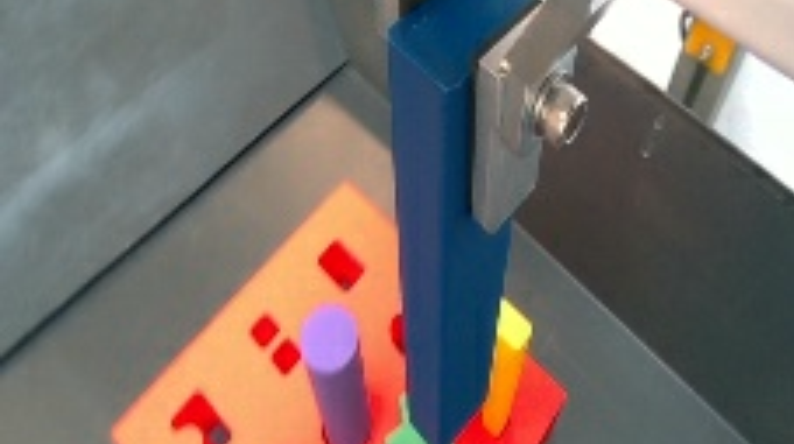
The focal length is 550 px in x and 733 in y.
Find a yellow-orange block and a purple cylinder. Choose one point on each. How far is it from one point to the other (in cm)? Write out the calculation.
Yellow-orange block: pixel (515, 333), depth ≈ 30.3 cm
Purple cylinder: pixel (330, 347), depth ≈ 29.7 cm
Difference across the image ≈ 10.2 cm
Depth difference = 30.3 - 29.7 = 0.6 cm
Total distance = √(difference across the image² + depth difference²) = √(10.2² + 0.6²) = 10.2 cm
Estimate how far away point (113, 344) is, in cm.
45.7
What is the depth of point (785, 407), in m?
0.404
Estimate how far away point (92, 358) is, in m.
0.451
